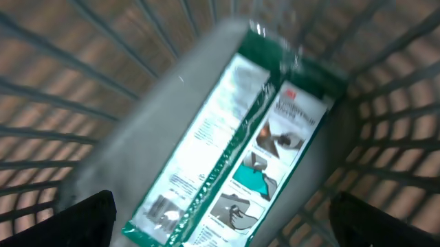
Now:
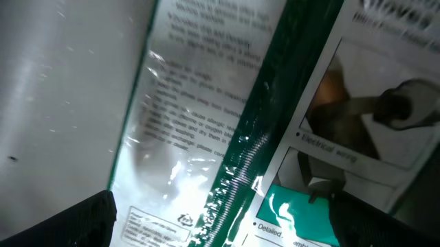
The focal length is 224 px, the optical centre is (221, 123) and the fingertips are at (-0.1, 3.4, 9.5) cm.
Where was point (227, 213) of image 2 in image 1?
[220, 175]
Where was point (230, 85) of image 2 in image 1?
[231, 124]
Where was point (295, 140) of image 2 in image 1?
[251, 147]
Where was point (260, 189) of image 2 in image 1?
[235, 166]
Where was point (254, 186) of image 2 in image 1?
[233, 164]
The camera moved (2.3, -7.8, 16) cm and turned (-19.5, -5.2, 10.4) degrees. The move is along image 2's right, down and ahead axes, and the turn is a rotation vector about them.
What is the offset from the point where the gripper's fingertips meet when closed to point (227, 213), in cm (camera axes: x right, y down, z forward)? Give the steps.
In image 1: (220, 175)
Lens distortion: small
Without the rotation = (220, 175) rotated by (19.5, 5.2, -10.4) degrees = (243, 96)
Disparity in y = 96 − 213 = -117 px
Pixels from centre = 96 − 123 = -27 px
Depth = (focal length × move down − pixels from centre × move ahead) / disparity = (224 × (-7.8) − (-27) × 16) / (-117) = (-1747.2 − (-432)) / (-117) = -1315.2 / (-117) = 11.2 cm
Right of the camera = (x − centre x) × depth / focal length = (227 − 221) × 11.2 / 224 = 0.3 cm
Down from the camera = (y − centre y) × depth / focal length = (213 − 123) × 11.2 / 224 = 4.5 cm
From the fingertips = (right, down, depth) − fingertips = (0.3, 4.5, 11.2) − (-0.1, 3.4, 9.5) = (0.4, 1.1, 1.7) cm
Between the fingers? no
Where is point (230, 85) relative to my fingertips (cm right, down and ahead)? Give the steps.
In image 1: (231, 124)
Lens distortion: small
Without the rotation = (231, 124) rotated by (19.5, 5.2, -10.4) degrees = (246, 41)
Disparity in y = 41 − 85 = -44 px
Pixels from centre = 41 − 123 = -82 px
Depth = (focal length × move down − pixels from centre × move ahead) / disparity = (224 × (-7.8) − (-82) × 16) / (-44) = (-1747.2 − (-1312)) / (-44) = -435.2 / (-44) = 9.9 cm
Right of the camera = (x − centre x) × depth / focal length = (230 − 221) × 9.9 / 224 = 0.4 cm
Down from the camera = (y − centre y) × depth / focal length = (85 − 123) × 9.9 / 224 = -1.7 cm
From the fingertips = (right, down, depth) − fingertips = (0.4, -1.7, 9.9) − (-0.1, 3.4, 9.5) = (0.5, -5.1, 0.4) cm
Between the fingers? no
